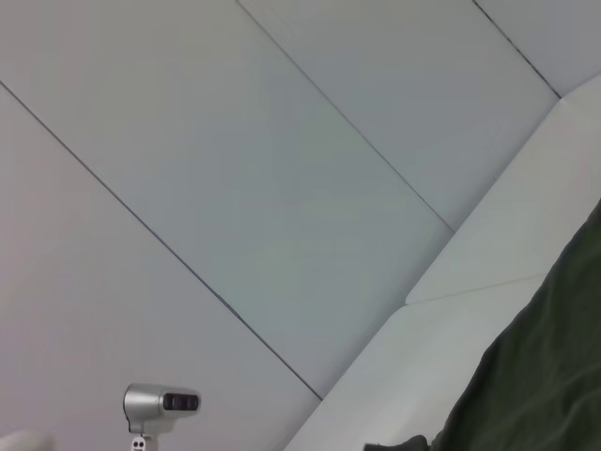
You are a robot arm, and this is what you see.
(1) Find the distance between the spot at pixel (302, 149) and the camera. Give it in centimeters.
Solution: 99.3 centimeters
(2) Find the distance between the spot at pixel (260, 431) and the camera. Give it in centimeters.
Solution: 86.6 centimeters
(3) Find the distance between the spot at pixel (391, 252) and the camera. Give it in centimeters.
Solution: 100.6 centimeters
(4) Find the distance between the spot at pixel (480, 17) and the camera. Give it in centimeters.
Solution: 115.7 centimeters
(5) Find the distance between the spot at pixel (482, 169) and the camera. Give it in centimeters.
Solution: 110.3 centimeters
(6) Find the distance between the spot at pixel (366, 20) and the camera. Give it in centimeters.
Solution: 108.5 centimeters
